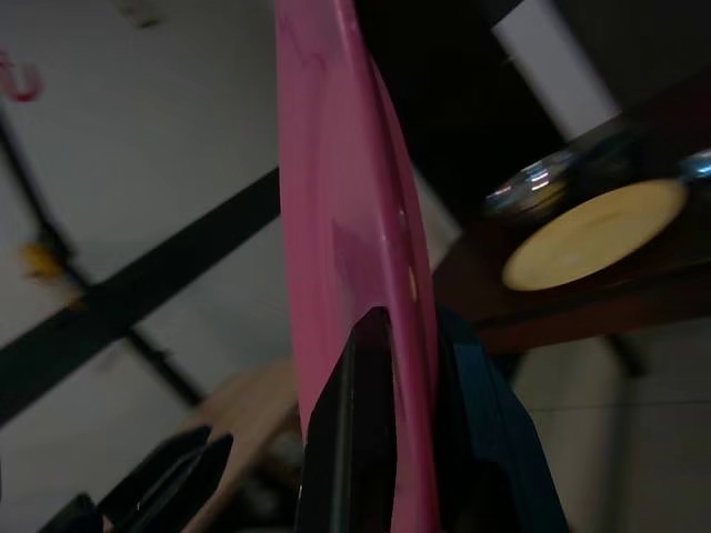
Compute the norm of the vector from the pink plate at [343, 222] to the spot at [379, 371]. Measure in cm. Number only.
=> 7.8
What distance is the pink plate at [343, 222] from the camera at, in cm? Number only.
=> 14.4
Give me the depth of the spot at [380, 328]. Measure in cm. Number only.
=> 7.9
